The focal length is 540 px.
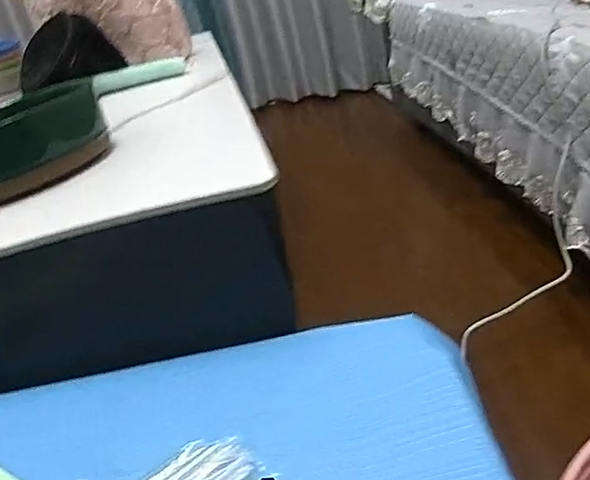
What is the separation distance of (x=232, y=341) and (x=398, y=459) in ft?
0.425

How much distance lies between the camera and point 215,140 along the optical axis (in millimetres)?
371

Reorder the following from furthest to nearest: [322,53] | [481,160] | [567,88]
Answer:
1. [322,53]
2. [481,160]
3. [567,88]

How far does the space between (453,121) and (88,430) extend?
3.872ft

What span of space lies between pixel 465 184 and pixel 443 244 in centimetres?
30.5

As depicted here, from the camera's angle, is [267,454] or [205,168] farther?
[205,168]

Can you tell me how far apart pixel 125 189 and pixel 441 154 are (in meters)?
1.285

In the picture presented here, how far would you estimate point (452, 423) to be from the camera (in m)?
0.252

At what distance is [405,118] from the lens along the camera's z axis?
179.7 centimetres

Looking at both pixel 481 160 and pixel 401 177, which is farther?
pixel 401 177

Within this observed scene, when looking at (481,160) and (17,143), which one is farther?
(481,160)

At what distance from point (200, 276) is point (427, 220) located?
0.906 metres

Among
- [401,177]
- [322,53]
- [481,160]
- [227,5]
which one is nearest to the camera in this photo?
[481,160]

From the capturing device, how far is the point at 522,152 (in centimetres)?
94.7

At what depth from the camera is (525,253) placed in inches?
38.70

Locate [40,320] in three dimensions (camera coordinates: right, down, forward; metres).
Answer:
(-0.152, 0.045, 0.295)

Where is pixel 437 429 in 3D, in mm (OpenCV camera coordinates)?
(74, 89, 249)

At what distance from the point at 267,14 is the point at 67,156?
6.006ft

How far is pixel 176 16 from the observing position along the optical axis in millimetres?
786

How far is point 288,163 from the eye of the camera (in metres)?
1.554

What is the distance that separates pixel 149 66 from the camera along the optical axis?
0.679 m

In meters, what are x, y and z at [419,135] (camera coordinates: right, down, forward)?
(0.391, -0.332, 1.631)

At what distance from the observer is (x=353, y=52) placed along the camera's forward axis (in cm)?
209.9
